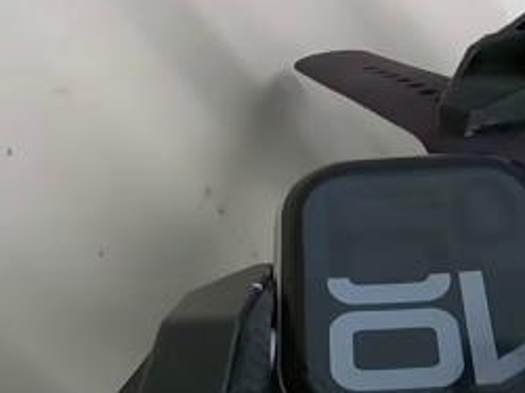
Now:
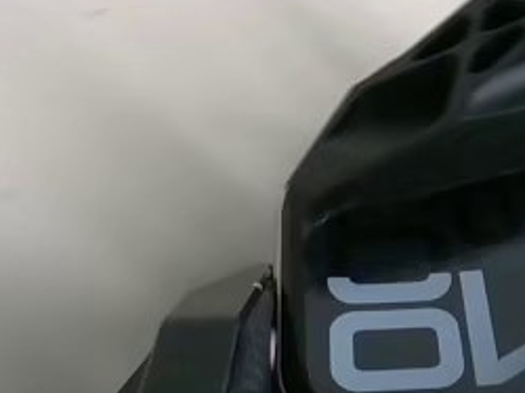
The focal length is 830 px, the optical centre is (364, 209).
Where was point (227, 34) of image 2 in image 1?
out of view
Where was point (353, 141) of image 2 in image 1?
moved
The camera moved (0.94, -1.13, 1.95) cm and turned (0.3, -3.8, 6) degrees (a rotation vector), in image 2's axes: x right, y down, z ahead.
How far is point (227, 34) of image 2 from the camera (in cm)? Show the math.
Match in image 1: out of view, so can't triangulate
Depth: about 21.2 cm
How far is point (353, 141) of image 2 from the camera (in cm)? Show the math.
Match in image 1: it moved, so can't triangulate
Depth: about 9.9 cm
